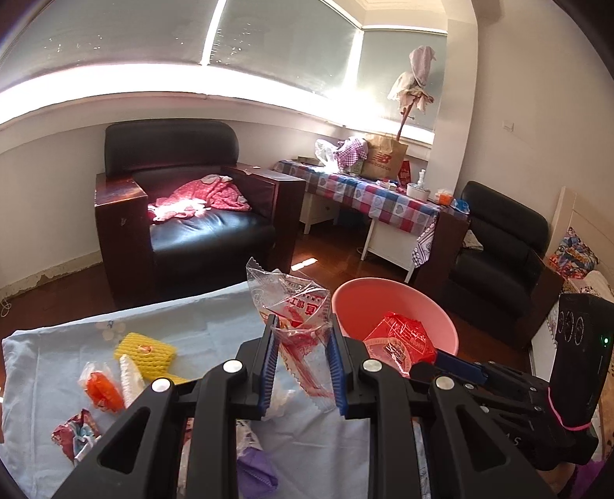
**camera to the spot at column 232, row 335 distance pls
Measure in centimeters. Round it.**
approx. 31 centimeters

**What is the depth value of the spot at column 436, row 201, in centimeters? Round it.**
approx. 154 centimeters

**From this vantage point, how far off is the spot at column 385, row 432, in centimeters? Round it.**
approx. 4 centimeters

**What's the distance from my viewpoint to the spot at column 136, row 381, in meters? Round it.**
approx. 0.18 meters

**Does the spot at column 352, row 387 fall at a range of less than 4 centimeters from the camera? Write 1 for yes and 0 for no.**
0

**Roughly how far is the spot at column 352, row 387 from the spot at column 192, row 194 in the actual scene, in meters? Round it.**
approx. 1.19 meters

